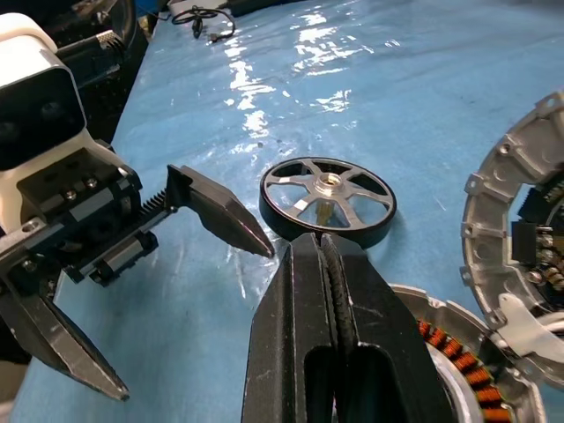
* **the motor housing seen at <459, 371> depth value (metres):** 0.122
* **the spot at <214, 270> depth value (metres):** 0.218
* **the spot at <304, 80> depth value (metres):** 0.428
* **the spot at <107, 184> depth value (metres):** 0.154
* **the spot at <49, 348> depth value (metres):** 0.122
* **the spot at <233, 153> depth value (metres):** 0.332
